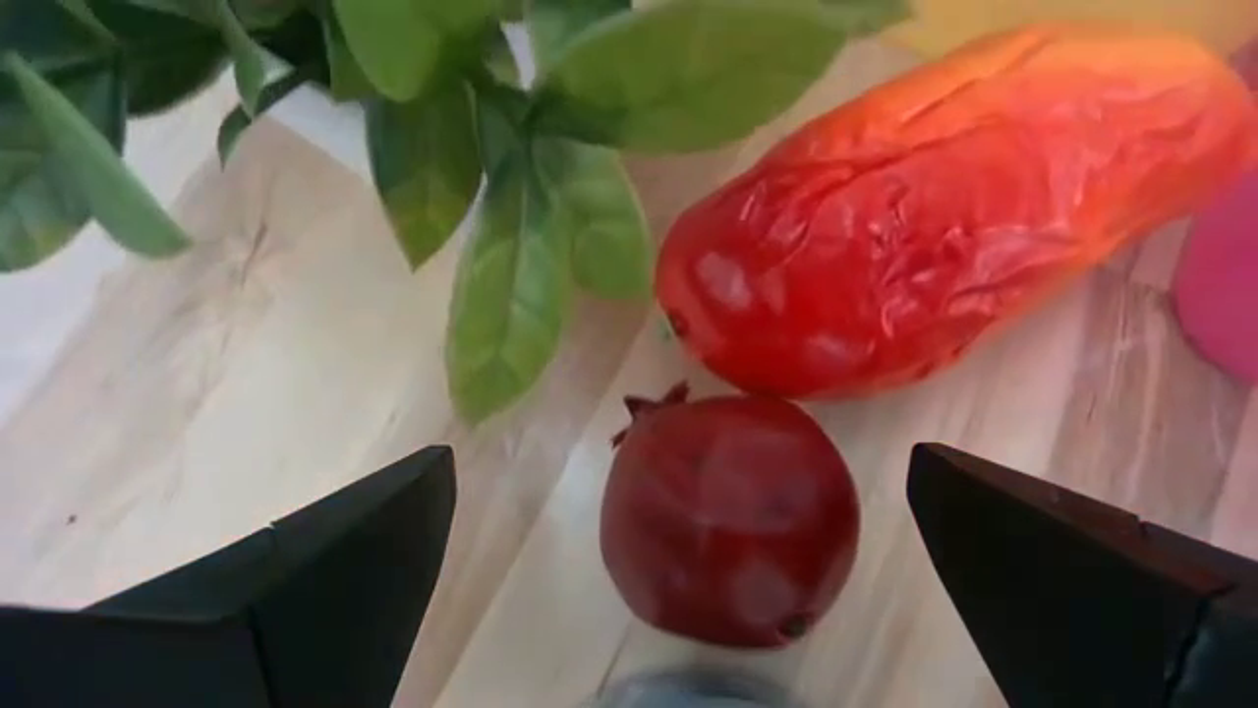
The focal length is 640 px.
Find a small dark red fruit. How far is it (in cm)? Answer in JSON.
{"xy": [732, 510], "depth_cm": 10.4}
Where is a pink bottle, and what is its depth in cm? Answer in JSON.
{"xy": [1215, 276], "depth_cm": 14.9}
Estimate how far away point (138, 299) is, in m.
0.163
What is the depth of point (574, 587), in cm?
13.8
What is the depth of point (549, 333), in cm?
6.3
